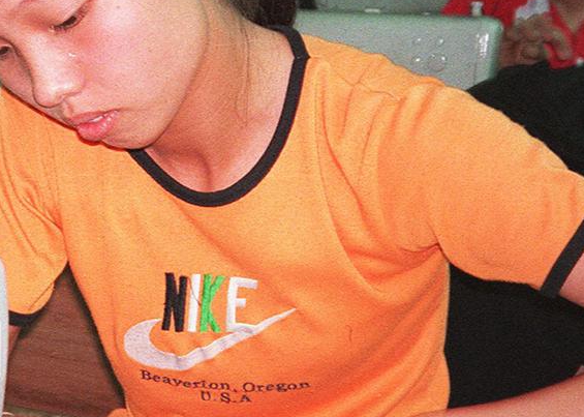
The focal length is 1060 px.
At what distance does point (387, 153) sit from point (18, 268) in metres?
0.36

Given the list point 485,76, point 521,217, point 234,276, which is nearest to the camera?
point 521,217

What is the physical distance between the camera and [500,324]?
123cm

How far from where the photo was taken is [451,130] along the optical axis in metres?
0.79

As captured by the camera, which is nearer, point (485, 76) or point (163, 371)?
point (163, 371)

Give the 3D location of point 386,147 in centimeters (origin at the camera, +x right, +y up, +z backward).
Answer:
(7, 5, -83)

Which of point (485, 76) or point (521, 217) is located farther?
point (485, 76)

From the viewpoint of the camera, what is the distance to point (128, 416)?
105cm

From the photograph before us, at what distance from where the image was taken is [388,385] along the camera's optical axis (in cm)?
95

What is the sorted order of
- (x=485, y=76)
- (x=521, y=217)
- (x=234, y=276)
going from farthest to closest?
1. (x=485, y=76)
2. (x=234, y=276)
3. (x=521, y=217)

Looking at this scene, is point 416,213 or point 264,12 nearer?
point 416,213

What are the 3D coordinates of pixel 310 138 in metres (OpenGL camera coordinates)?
(0.02, 0.06, -0.88)

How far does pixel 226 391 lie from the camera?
35.9 inches

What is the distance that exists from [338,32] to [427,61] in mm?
148

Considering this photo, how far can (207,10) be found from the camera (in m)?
0.87

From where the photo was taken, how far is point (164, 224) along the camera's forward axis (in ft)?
2.97

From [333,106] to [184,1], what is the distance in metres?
0.15

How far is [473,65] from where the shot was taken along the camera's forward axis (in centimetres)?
156

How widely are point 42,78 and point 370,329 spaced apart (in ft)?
1.17

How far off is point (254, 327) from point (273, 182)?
12cm

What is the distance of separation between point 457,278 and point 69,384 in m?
0.70

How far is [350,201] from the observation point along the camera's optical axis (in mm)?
868

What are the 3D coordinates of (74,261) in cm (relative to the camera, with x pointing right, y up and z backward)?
(-20, -5, -95)
